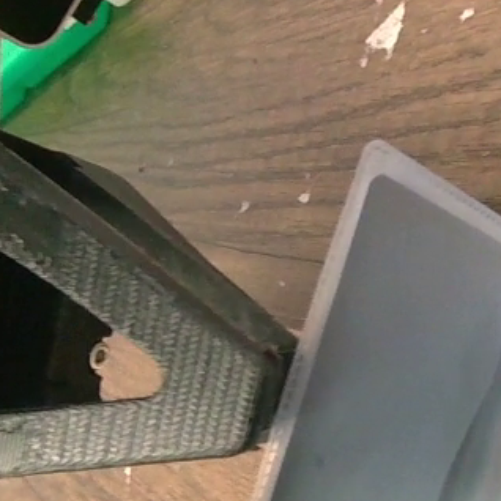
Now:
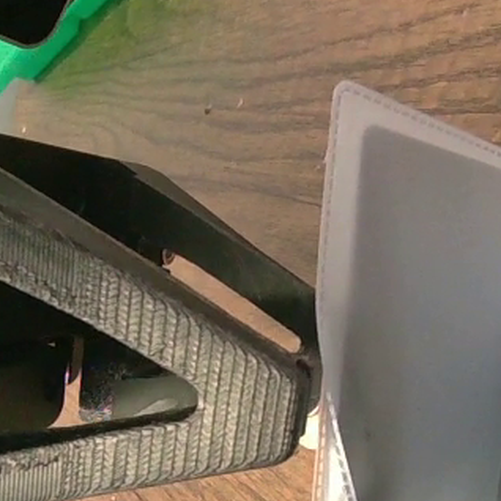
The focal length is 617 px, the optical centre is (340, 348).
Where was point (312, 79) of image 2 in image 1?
[232, 142]
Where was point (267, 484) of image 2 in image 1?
[187, 499]
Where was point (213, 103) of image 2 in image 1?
[146, 162]
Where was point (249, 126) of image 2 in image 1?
[178, 182]
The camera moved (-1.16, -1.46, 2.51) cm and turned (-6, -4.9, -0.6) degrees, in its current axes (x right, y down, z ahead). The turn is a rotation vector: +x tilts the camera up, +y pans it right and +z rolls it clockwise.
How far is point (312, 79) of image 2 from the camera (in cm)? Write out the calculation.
Match in image 1: (232, 142)
Lens distortion: small
With the camera's turn undone = (232, 142) rotated by (6, 4.9, 0.6) degrees = (285, 69)
Disparity in x = 285 − 312 = -27 px
Pixels from centre = 285 − 340 = -55 px
Depth = (focal length × move right − pixels from centre × move ahead) / disparity = (617 × (-1.16) − (-55) × 2.51) / (-27) = (-715.72 − (-138.05)) / (-27) = -577.67 / (-27) = 21.4 cm
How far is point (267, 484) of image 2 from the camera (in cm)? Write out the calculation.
Match in image 1: (187, 499)
Lens distortion: small
With the camera's turn undone = (187, 499) rotated by (6, 4.9, 0.6) degrees = (243, 429)
Disparity in y = 429 − 484 = -55 px
Pixels from centre = 429 − 348 = 81 px
Depth = (focal length × move down − pixels from centre × move ahead) / disparity = (617 × (-1.46) − 81 × 2.51) / (-55) = (-900.82 − 203.31) / (-55) = -1104.13 / (-55) = 20.1 cm
